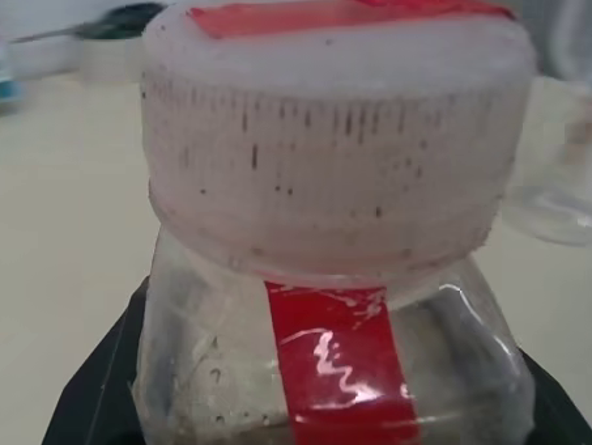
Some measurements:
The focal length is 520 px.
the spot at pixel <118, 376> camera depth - 6.6 cm.
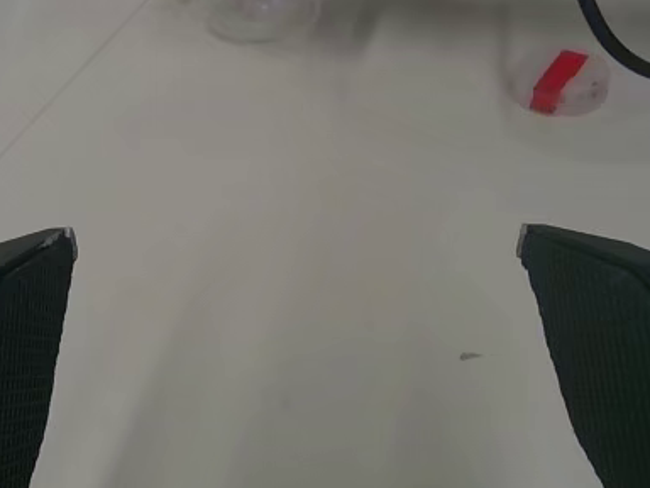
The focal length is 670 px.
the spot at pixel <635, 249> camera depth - 9.0 cm.
